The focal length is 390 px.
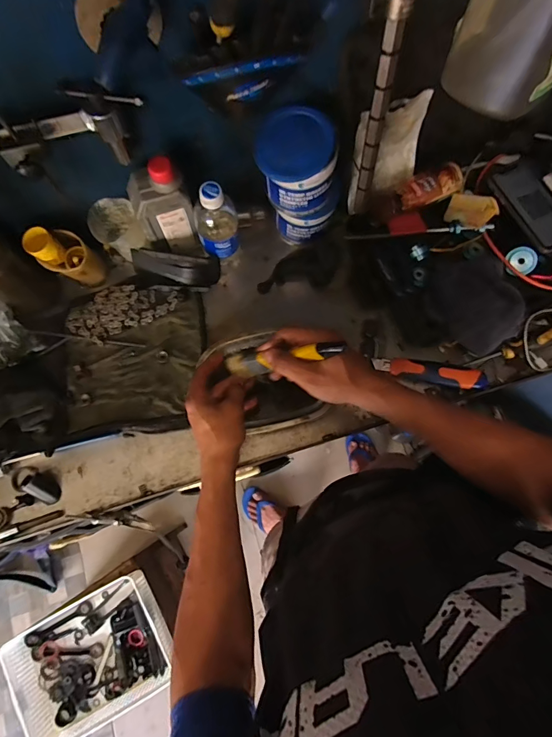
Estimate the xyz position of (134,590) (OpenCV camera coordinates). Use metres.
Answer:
(-0.326, 0.510, 0.892)

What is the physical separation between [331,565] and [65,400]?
46.9 centimetres

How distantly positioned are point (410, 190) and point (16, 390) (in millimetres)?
655

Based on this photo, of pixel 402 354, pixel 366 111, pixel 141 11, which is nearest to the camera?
pixel 141 11

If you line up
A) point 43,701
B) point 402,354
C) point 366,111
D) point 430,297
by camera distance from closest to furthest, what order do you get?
point 366,111
point 430,297
point 402,354
point 43,701

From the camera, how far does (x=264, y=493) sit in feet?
4.569

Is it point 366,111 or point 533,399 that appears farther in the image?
point 533,399

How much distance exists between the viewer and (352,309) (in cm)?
63.1

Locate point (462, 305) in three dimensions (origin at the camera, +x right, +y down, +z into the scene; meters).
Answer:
(0.257, -0.087, 0.536)

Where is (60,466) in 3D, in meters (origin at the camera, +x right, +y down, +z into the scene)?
(-0.328, 0.148, 0.591)

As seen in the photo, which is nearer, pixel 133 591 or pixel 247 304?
pixel 247 304

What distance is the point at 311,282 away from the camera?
64.6cm

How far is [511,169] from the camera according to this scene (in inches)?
23.87

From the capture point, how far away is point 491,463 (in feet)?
1.318

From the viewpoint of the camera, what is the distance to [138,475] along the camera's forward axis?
586mm

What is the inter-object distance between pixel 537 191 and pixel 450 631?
2.073ft

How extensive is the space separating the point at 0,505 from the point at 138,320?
1.119 feet

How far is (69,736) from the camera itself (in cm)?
87.3

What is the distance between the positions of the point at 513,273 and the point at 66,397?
712 mm

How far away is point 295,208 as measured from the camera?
0.562 metres

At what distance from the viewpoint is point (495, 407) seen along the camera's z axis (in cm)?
113.2

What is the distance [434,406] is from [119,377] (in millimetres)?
463

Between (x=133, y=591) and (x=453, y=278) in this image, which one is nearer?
(x=453, y=278)
